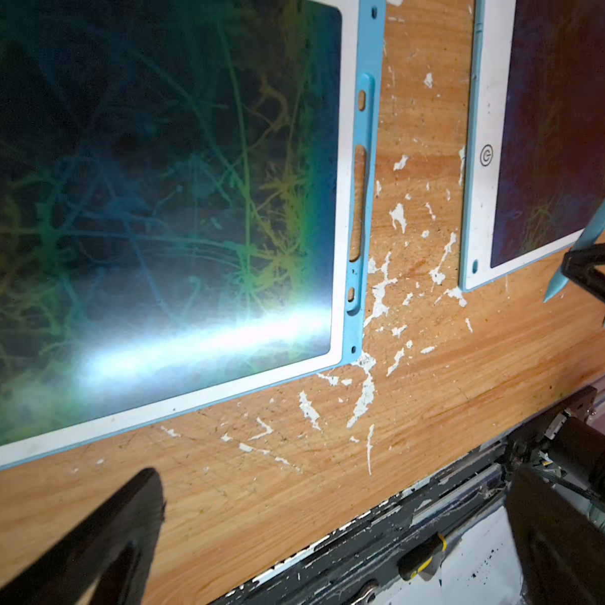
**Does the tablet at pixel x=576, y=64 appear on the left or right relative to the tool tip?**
Right, that's it.

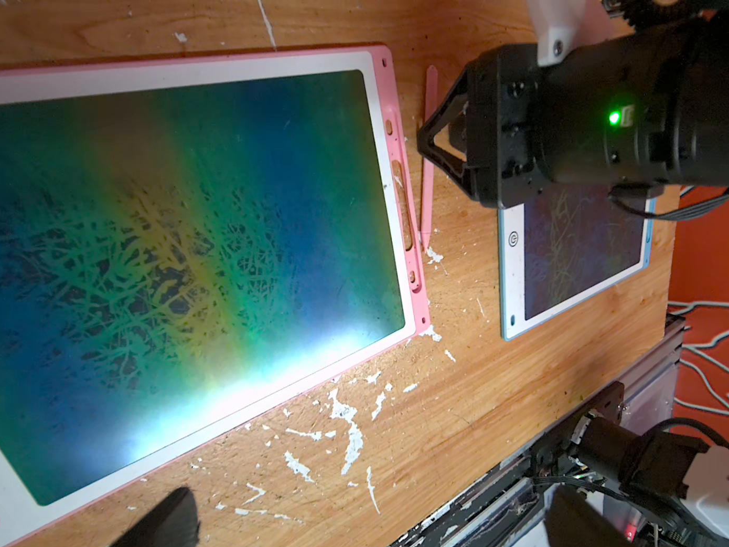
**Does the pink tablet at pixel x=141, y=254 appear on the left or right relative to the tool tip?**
Left, that's it.

